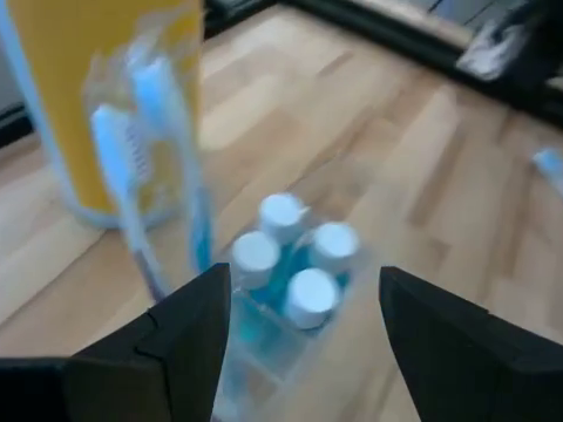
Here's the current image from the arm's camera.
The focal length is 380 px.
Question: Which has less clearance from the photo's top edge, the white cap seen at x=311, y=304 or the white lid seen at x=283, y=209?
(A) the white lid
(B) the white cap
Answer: (A)

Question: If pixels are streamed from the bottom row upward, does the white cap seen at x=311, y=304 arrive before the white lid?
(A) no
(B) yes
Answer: (B)

